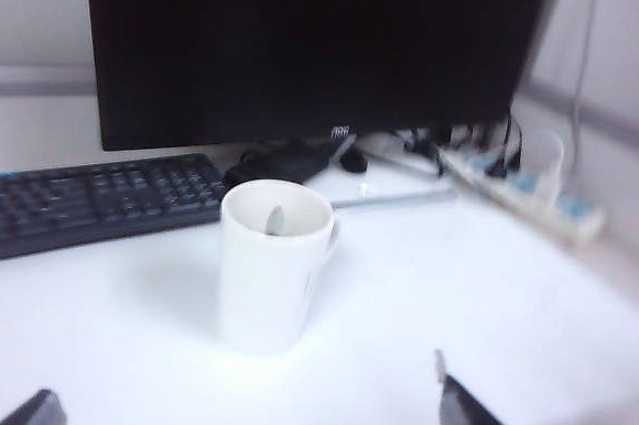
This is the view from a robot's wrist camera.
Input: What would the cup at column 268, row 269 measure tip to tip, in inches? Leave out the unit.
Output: 5.4
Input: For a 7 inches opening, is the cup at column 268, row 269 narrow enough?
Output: yes
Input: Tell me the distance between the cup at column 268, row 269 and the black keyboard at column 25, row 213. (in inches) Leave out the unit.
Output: 11.1
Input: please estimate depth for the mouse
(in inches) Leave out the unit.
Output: 28.6
